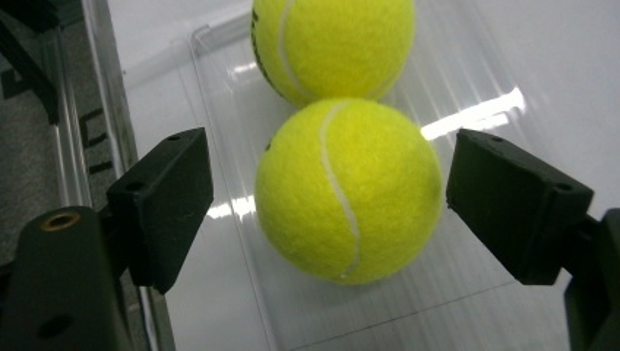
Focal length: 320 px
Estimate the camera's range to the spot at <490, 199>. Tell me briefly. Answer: Roughly 3.4 in from the viewpoint.
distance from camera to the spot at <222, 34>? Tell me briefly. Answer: Estimated at 7.2 in.
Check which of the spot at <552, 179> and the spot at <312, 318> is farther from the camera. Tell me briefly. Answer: That would be the spot at <312, 318>.
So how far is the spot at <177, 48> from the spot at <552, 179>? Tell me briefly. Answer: Close to 7.5 in.
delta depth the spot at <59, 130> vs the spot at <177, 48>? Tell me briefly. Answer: 30.5 in.
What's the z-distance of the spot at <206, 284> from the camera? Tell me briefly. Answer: That's 6.0 in.
